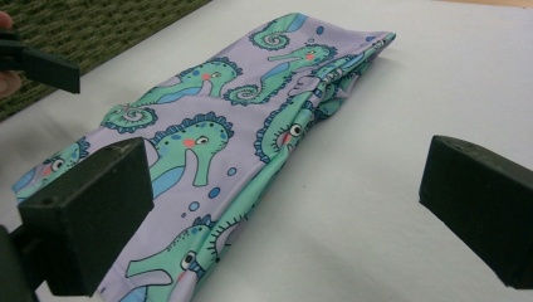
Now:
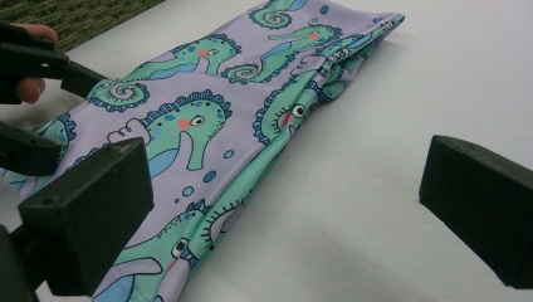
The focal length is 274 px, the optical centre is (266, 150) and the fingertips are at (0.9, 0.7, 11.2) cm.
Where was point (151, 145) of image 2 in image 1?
[159, 163]
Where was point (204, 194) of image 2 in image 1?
[209, 209]
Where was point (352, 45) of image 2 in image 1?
[345, 66]
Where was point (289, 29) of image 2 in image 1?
[287, 50]
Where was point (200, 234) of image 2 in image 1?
[206, 247]
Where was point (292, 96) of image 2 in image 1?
[289, 116]
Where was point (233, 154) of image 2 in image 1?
[235, 171]
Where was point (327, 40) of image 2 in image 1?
[322, 60]
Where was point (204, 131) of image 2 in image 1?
[208, 149]
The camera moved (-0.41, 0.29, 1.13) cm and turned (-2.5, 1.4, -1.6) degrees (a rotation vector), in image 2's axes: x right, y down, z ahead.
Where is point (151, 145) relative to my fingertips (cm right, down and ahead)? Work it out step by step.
Same point in image 1: (159, 163)
Lens distortion: small
With the camera's turn undone = (159, 163) rotated by (2.5, -1.4, 1.6) degrees = (151, 148)
Disparity in y = 148 - 145 = 3 px, too small to triangulate
Depth: about 16.5 cm
Right of the camera = (x - centre x) * depth / focal length = (151 - 266) * 16.5 / 274 = -6.9 cm
Down from the camera = (y - centre y) * depth / focal length = (145 - 150) * 16.5 / 274 = -0.3 cm
From the fingertips = (right, down, depth) - fingertips = (-6.9, -0.3, 16.5) - (0.9, 0.7, 11.2) = (-7.8, -1.0, 5.3) cm
If I closed now, would that point be between the fingertips? no
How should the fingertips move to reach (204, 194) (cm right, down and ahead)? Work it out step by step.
Same point in image 1: (209, 209)
Lens distortion: small
With the camera's turn undone = (209, 209) rotated by (2.5, -1.4, 1.6) degrees = (201, 195)
Disparity in x = 201 - 204 = -3 px, too small to triangulate
Depth: about 14.2 cm
Right of the camera = (x - centre x) * depth / focal length = (204 - 266) * 14.2 / 274 = -3.2 cm
Down from the camera = (y - centre y) * depth / focal length = (194 - 150) * 14.2 / 274 = 2.3 cm
From the fingertips = (right, down, depth) - fingertips = (-3.2, 2.3, 14.2) - (0.9, 0.7, 11.2) = (-4.1, 1.6, 3.0) cm
If I closed now, would that point be between the fingertips? no
